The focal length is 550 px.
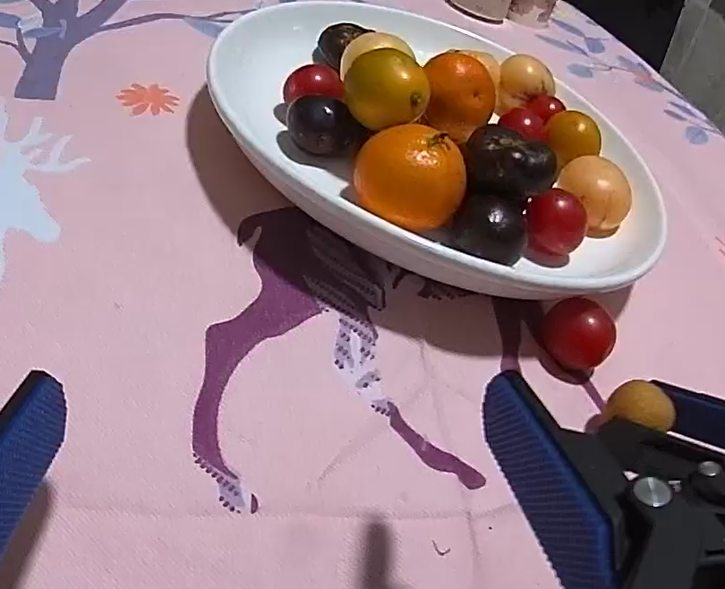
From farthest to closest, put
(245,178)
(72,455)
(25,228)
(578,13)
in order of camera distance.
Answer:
(578,13) > (245,178) > (25,228) > (72,455)

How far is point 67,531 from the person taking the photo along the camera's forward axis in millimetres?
123

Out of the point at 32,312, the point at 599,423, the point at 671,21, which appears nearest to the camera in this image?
the point at 32,312

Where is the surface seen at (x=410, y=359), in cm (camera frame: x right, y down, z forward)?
(1.8, 2.4, 19.9)

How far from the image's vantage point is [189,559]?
0.132 m

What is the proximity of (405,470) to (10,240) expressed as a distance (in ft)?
0.536

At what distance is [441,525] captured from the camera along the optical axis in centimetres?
16.1

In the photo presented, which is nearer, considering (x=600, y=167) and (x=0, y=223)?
(x=0, y=223)

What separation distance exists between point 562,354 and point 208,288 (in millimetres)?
139

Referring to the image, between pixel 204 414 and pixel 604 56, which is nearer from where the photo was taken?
pixel 204 414

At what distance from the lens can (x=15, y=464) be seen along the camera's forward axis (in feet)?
0.279

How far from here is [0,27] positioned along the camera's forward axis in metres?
0.267

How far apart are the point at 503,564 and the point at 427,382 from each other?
7.0 cm

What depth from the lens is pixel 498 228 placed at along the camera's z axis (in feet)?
0.698

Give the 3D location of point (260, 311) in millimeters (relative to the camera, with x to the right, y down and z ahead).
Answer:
(-36, 6, 193)

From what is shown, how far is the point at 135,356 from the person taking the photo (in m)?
0.166

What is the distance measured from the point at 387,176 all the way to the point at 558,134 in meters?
0.138

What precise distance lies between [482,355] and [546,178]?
7.7 centimetres

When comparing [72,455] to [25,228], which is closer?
[72,455]

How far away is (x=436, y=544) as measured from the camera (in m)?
0.156

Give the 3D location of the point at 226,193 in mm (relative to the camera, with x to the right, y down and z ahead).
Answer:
(-58, -43, 227)

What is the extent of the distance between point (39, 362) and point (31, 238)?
56 mm

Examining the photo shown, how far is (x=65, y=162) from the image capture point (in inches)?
8.30
